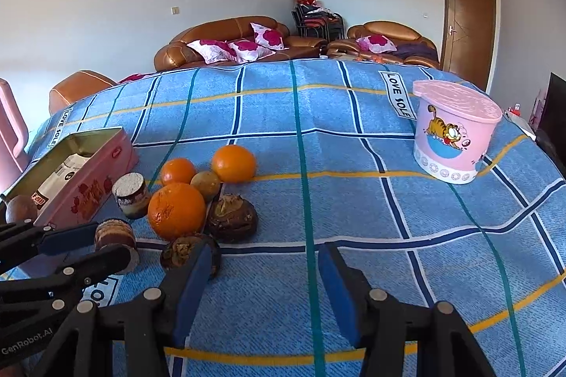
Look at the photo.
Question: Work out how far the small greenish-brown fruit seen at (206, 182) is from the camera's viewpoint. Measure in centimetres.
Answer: 19.9cm.

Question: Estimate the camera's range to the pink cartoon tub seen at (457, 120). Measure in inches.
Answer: It's about 6.1in away.

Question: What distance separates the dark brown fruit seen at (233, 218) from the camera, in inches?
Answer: Looks like 6.5in.

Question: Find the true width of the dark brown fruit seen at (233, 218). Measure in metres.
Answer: That'd be about 0.037m.

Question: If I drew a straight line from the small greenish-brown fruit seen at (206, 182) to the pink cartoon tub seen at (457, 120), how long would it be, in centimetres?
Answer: Approximately 22.9cm.

